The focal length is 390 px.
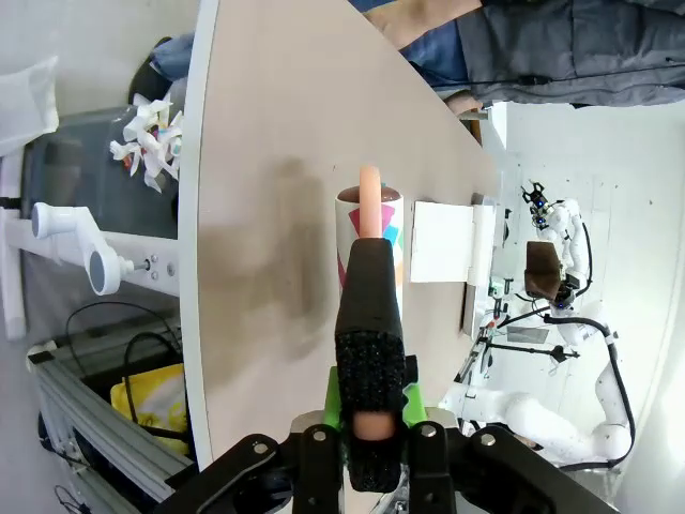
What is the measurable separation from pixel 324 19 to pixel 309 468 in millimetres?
286

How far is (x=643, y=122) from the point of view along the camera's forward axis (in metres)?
2.764

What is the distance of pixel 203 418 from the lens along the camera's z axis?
0.198 m

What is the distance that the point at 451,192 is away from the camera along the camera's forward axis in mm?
651

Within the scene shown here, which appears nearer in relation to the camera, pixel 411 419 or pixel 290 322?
pixel 411 419

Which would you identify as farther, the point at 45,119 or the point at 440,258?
the point at 45,119

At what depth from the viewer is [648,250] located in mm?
2913

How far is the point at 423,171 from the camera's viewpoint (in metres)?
0.494

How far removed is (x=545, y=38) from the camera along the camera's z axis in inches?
19.63

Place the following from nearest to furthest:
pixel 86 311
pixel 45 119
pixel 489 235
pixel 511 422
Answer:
pixel 489 235 < pixel 45 119 < pixel 86 311 < pixel 511 422

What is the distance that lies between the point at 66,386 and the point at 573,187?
13.106 ft

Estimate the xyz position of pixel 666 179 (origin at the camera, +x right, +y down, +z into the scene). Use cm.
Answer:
(309.7, -79.8, 272.2)

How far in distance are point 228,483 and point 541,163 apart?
404.2 centimetres

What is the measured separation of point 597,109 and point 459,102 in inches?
132.33

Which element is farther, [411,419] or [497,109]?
[497,109]

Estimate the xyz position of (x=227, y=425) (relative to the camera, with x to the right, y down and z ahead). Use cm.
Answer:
(-7.0, 9.8, 21.3)

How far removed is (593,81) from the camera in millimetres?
536

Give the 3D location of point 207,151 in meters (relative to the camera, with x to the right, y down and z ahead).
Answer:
(-0.067, -0.055, 0.180)

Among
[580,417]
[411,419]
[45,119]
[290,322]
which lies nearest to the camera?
[411,419]

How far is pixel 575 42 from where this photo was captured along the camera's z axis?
1.570ft

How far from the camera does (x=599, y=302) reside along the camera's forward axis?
1.066m

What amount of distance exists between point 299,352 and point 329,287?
58 mm

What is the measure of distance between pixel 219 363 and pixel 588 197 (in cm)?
393.3
